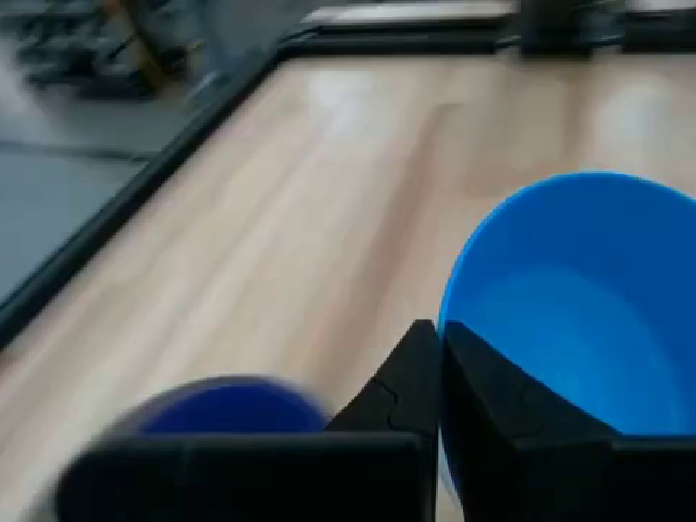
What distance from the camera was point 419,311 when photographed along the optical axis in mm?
322

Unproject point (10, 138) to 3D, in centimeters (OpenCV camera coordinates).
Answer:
(-196.0, -71.7, 294.9)

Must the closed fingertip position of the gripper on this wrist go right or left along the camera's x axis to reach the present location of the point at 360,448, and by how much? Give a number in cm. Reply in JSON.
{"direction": "left", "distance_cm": 2.1}

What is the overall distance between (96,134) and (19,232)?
822 mm

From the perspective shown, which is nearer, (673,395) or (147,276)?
(673,395)

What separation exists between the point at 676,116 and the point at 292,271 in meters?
0.383

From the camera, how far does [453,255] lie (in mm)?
351

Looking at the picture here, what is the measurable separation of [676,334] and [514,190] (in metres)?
0.269

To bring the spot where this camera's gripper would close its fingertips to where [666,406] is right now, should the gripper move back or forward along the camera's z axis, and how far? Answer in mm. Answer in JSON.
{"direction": "forward", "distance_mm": 25}

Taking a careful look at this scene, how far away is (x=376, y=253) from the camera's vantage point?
1.227 feet

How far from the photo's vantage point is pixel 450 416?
0.088 m

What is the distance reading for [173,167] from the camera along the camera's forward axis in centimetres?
52.6

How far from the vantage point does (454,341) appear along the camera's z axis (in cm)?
9.0

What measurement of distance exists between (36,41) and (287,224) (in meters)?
3.280

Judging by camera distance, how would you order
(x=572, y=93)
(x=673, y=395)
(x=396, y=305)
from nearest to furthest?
(x=673, y=395)
(x=396, y=305)
(x=572, y=93)

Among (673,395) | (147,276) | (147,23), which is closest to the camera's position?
(673,395)

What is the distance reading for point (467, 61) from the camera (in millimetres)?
578

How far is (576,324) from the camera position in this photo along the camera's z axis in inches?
5.57

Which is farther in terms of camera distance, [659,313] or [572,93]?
[572,93]

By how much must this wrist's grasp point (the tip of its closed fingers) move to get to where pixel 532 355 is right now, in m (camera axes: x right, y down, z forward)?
(0.034, 0.009, 0.029)

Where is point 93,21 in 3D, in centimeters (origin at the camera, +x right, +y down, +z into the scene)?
(-138.0, -131.2, 271.2)

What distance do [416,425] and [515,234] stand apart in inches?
3.54

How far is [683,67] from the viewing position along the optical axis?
46.5cm

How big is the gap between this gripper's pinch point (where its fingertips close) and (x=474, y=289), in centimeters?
3.4

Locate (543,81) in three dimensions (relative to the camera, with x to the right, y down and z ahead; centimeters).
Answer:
(21.9, -20.1, 50.6)

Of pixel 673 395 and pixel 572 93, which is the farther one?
pixel 572 93

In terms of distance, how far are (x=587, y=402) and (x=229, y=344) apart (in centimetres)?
25.9
